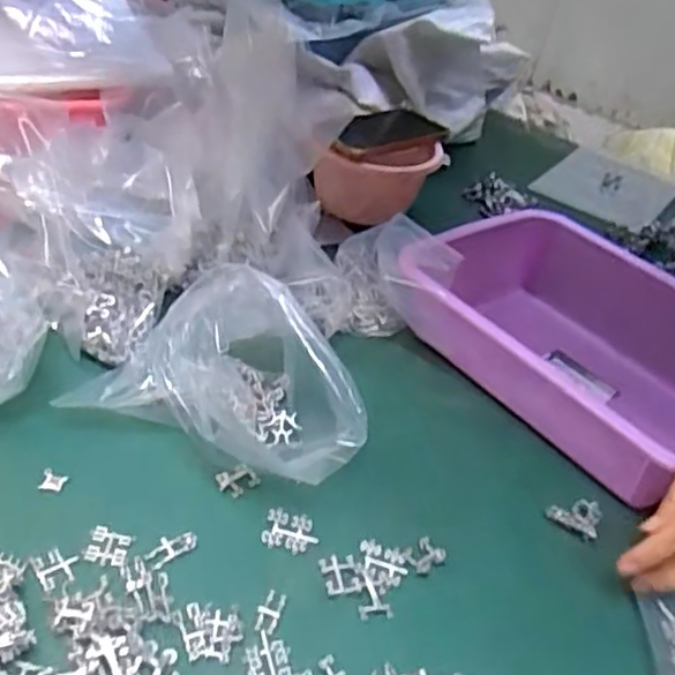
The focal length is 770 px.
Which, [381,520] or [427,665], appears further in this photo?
[381,520]

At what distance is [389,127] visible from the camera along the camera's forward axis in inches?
34.36

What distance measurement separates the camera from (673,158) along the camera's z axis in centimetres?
170.5

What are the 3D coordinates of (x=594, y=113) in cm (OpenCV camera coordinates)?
(63.5, -55.9, 196.1)

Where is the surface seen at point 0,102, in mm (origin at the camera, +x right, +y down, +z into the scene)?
(-348, -244, 755)

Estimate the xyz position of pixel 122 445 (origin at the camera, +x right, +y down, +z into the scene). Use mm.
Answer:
(-155, 78, 544)

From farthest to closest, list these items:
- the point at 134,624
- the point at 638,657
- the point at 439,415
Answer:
the point at 439,415 > the point at 638,657 > the point at 134,624

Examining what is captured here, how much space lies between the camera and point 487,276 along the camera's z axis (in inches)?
30.08

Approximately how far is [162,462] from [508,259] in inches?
15.69

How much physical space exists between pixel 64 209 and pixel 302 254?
23.2 centimetres

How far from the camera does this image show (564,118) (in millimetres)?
1925

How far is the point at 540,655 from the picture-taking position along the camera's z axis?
48.4cm

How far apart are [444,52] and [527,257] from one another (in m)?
0.321

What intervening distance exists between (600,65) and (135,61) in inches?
56.32

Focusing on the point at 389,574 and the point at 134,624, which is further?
the point at 389,574

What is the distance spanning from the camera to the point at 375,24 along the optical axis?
878mm

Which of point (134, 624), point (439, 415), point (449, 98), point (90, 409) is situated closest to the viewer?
point (134, 624)

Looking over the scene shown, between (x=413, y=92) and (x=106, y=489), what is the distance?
2.049 feet

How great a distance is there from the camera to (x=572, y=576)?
540 millimetres

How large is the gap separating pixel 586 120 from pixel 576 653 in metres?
1.690

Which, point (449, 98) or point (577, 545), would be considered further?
point (449, 98)

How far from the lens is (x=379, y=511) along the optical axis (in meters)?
0.549

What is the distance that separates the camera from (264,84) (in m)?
0.830
